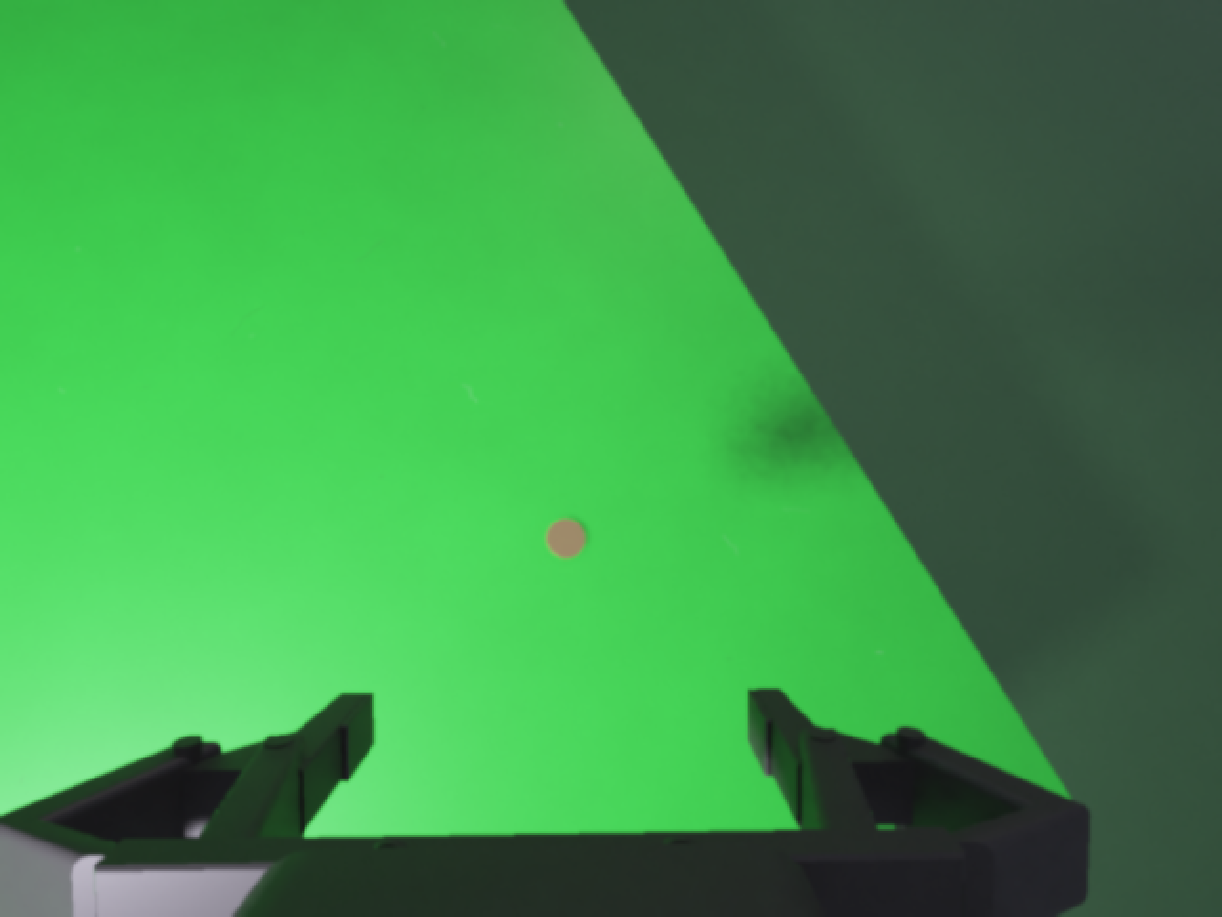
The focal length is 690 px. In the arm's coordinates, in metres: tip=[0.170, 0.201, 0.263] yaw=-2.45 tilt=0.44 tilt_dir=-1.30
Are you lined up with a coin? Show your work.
Coin: at (566, 537)
Spot straight below the gripper: (507, 712)
Offset right in the picture ≈ 0.024 m
Offset up in the picture ≈ 0.076 m
Picture right, in the arm's axes = (cos(yaw), sin(yaw)) = (cos(-2.45), sin(-2.45)) = (-0.770, -0.638)
Picture up, in the arm's axes = (-sin(yaw), cos(yaw)) = (0.638, -0.770)
Move = offset right × picture right + offset up × picture up = 0.024 × (-0.770, -0.638) + 0.076 × (0.638, -0.770) = (0.030, -0.074) m
Target = tip + move = (0.170, 0.201) + (0.030, -0.074) = (0.200, 0.127) m
Distance to move = √(0.030² + (-0.074)²) = 0.080 m
Lined up (within 0.02 m)? 0.080 ≥ 0.02, so no
